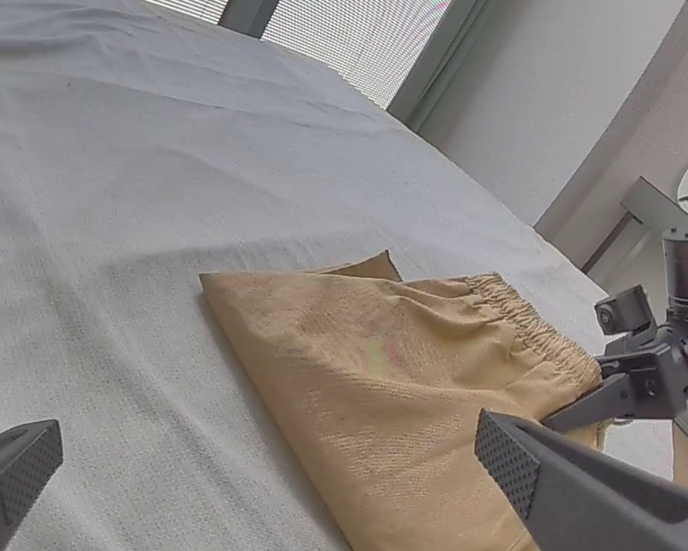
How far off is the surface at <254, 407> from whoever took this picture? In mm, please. 256 millimetres
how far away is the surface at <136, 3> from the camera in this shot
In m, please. 0.868 metres
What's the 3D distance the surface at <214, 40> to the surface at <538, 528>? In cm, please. 110.7 centimetres
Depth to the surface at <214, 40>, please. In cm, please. 94.0 centimetres
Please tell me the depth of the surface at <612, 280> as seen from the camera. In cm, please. 238.8 centimetres
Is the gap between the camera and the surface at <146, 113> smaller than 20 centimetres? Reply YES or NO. NO
